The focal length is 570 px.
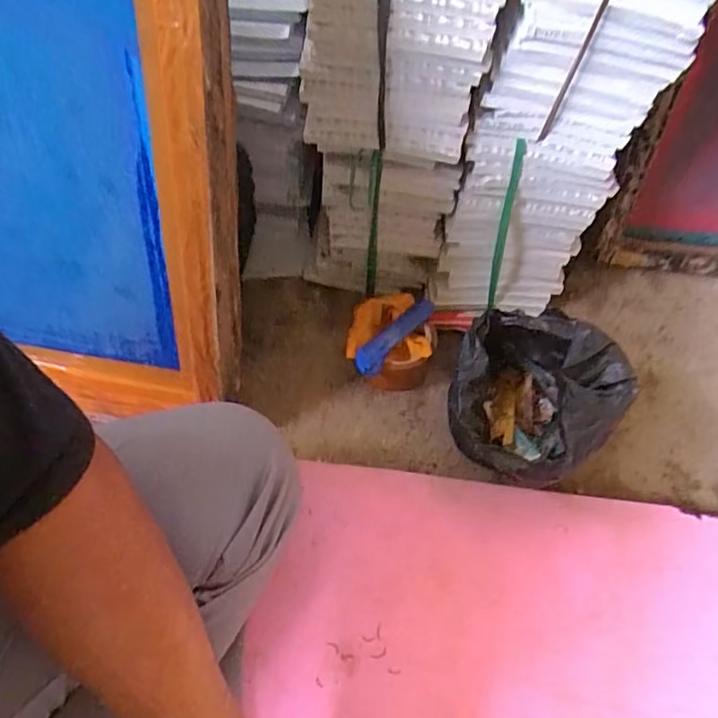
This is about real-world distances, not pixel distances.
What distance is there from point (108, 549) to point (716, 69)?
2.367ft

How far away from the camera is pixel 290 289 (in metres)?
0.774

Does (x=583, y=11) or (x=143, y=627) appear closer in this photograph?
(x=143, y=627)

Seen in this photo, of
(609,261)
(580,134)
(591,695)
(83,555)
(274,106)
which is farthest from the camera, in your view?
(609,261)

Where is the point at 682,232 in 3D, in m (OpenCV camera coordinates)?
(0.434, -0.168, 0.760)

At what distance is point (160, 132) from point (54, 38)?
9.4 centimetres

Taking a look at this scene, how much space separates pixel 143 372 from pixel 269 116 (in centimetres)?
31.5

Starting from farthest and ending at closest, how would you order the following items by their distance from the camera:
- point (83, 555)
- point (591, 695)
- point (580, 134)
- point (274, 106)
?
point (274, 106)
point (580, 134)
point (591, 695)
point (83, 555)

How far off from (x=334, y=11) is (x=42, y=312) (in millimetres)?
392

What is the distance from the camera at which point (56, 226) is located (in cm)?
54.1

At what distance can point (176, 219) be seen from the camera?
0.484 meters

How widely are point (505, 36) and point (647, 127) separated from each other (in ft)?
0.890

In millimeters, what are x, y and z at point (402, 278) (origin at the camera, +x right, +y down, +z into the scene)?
(59, -106, 768)

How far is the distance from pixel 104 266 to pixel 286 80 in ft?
0.869

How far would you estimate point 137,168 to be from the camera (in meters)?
0.492

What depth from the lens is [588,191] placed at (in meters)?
0.599

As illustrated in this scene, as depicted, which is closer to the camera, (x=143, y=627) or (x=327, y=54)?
(x=143, y=627)

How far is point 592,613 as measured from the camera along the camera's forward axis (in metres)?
0.536

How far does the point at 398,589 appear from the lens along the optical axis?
54.8 cm

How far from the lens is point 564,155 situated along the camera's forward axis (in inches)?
22.39

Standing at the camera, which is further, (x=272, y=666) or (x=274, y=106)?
(x=274, y=106)

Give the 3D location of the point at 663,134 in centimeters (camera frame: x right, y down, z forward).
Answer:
(35.5, -25.9, 67.0)

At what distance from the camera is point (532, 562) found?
1.843 ft
